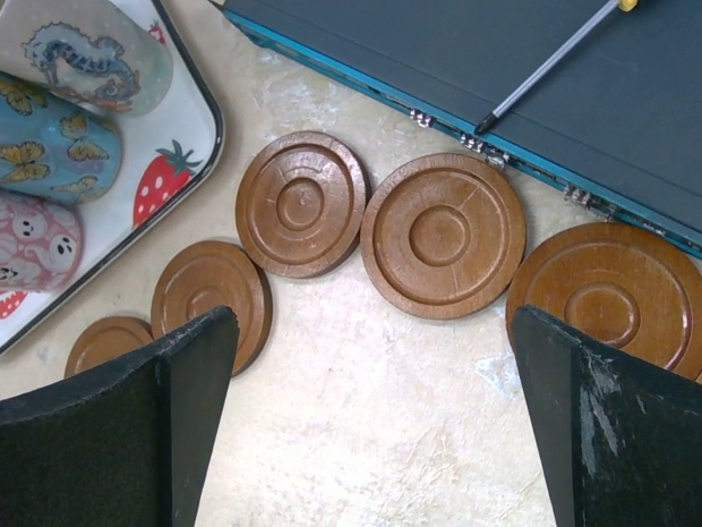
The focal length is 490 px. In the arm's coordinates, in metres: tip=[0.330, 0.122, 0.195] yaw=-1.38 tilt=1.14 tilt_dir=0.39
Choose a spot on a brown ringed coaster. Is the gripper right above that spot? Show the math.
Brown ringed coaster: at (445, 223)
Spot straight below the gripper: (485, 340)
Gap right in the image ≈ -0.021 m
Gap up in the image ≈ 0.075 m
Image right, in the arm's axes = (cos(yaw), sin(yaw)) = (cos(-1.38), sin(-1.38)) = (0.190, -0.982)
Image up, in the arm's axes = (-sin(yaw), cos(yaw)) = (0.982, 0.190)
Move = gap right × image right + gap up × image up = -0.021 × (0.190, -0.982) + 0.075 × (0.982, 0.190) = (0.070, 0.035) m
Target = tip + move = (0.330, 0.122) + (0.070, 0.035) = (0.400, 0.157) m
Distance to move = √(0.070² + 0.035²) = 0.078 m
Lined up (within 0.02 m)? 0.078 ≥ 0.02, so no
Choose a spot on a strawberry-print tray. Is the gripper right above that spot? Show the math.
Strawberry-print tray: at (174, 136)
Spot straight below the gripper: (485, 340)
Gap right in the image ≈ -0.254 m
Gap up in the image ≈ 0.175 m
Image right, in the arm's axes = (cos(yaw), sin(yaw)) = (cos(-1.38), sin(-1.38)) = (0.190, -0.982)
Image up, in the arm's axes = (-sin(yaw), cos(yaw)) = (0.982, 0.190)
Move = gap right × image right + gap up × image up = -0.254 × (0.190, -0.982) + 0.175 × (0.982, 0.190) = (0.124, 0.283) m
Target = tip + move = (0.330, 0.122) + (0.124, 0.283) = (0.454, 0.405) m
Distance to move = √(0.124² + 0.283²) = 0.309 m
Lined up (within 0.02 m)? 0.309 ≥ 0.02, so no
